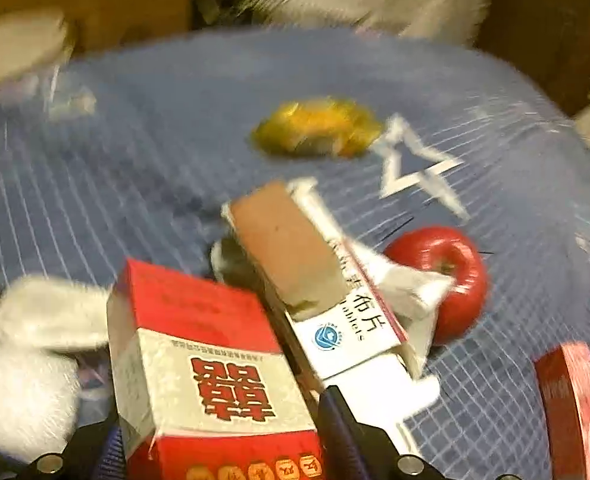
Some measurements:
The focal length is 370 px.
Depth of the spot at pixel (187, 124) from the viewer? 333 millimeters.
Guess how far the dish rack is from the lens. I'd need a view that shows the dish rack, and this one doesn't.
